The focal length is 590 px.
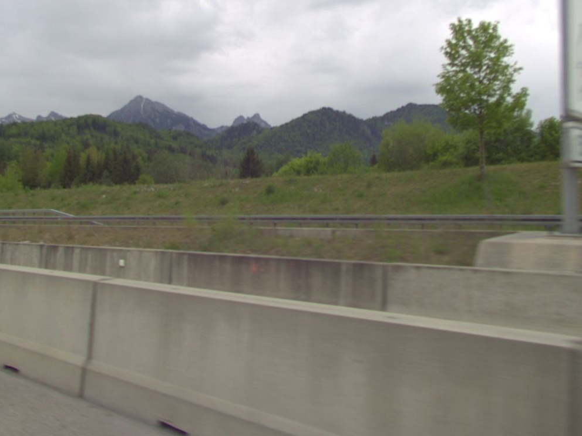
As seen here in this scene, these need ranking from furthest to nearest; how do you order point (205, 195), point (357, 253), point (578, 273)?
point (205, 195) > point (357, 253) > point (578, 273)

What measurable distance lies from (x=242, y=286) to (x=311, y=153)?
105 feet

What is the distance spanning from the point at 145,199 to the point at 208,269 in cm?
3370

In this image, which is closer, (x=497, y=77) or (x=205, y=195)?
(x=497, y=77)

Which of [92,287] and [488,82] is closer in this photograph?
[92,287]

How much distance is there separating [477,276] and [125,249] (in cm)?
615

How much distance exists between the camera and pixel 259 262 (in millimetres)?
7503

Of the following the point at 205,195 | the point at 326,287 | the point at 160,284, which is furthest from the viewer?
the point at 205,195

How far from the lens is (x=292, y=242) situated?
8.46 m

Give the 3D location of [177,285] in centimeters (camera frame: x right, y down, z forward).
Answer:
(-165, 95, 841)

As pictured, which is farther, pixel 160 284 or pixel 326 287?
pixel 160 284

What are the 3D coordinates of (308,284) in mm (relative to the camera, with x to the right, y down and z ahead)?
(207, 779, 7056)

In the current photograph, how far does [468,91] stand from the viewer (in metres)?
24.6

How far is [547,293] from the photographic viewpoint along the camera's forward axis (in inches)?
214

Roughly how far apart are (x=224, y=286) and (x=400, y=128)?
95.6 feet

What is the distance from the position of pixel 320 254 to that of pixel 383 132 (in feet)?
98.7

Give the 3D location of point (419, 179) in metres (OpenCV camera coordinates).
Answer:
(6.33, -1.86, 29.60)

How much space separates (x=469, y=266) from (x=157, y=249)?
16.7 feet

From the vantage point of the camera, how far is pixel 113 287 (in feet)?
30.2

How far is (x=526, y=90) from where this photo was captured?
86.7 ft

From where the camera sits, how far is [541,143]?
3033 centimetres

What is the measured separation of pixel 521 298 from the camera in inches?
219

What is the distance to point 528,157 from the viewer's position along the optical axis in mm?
30688
